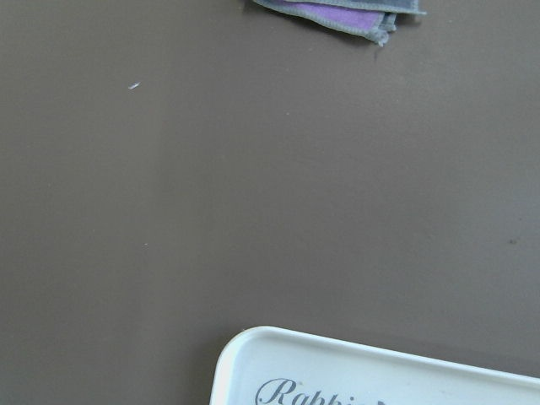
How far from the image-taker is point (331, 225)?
0.284 m

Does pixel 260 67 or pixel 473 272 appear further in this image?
pixel 260 67

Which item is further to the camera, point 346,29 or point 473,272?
point 346,29

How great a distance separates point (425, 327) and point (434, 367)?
0.084ft

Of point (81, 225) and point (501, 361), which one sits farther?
point (81, 225)

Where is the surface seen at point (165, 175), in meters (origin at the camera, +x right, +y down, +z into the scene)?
(-0.081, -0.020, 0.301)

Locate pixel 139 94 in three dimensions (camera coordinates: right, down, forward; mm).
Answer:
(-105, -85, 310)

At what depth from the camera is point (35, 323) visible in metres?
0.301

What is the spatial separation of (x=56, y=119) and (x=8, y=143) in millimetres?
46

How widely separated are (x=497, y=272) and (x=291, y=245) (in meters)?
0.143

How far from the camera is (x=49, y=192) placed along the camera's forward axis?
0.310 metres

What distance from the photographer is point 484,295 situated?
26.8 cm

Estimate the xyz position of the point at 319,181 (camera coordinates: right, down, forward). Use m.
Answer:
(0.036, -0.014, 0.288)

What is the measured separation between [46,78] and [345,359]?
1.054 feet

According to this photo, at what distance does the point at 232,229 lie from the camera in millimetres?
292

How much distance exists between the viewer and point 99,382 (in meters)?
0.291

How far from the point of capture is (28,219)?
12.20 inches

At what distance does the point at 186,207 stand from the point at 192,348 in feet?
0.341

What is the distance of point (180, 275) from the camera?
0.292m

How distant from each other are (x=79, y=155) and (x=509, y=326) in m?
0.340

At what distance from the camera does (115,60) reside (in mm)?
316
